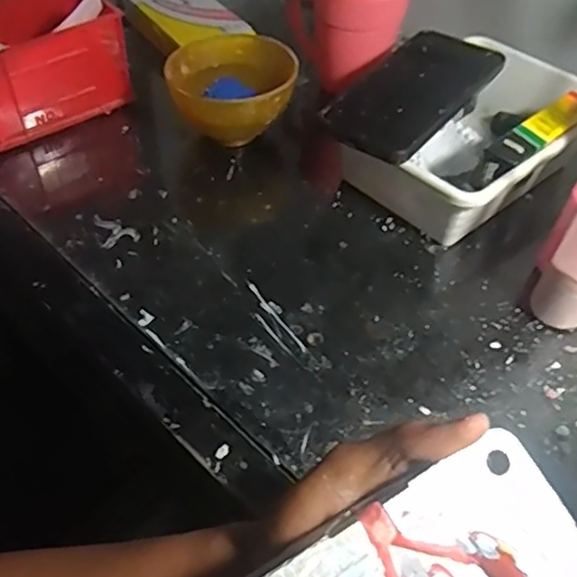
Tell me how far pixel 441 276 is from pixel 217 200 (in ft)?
0.614

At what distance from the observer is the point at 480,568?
0.262 metres

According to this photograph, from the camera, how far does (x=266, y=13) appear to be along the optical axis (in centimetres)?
73.9

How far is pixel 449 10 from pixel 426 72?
0.169 metres

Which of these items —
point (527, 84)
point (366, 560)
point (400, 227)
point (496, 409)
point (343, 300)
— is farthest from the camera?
point (527, 84)

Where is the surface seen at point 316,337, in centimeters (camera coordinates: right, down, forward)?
(1.7, 3.5, 43.6)

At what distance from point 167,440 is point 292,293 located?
552 mm

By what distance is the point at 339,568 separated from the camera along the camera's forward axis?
9.74 inches

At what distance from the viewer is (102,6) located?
0.538 meters

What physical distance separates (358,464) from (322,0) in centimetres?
43.3

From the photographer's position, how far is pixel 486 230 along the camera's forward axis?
52.3 centimetres

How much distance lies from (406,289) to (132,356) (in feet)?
0.659

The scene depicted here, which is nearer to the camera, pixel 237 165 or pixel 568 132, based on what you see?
pixel 568 132

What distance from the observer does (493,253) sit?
56.2cm

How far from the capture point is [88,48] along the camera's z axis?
1.786 feet

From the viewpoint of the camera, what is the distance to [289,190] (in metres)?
0.546

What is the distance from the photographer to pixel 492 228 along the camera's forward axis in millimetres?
525

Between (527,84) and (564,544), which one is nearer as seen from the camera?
(564,544)

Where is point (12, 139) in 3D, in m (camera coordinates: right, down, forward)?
(-0.249, -0.132, 0.545)

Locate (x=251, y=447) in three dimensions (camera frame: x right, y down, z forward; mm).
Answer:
(-24, 98, 377)

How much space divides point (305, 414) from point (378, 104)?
0.792 feet

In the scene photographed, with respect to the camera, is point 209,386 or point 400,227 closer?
point 209,386

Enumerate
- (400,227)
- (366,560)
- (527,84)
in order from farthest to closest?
(527,84), (400,227), (366,560)
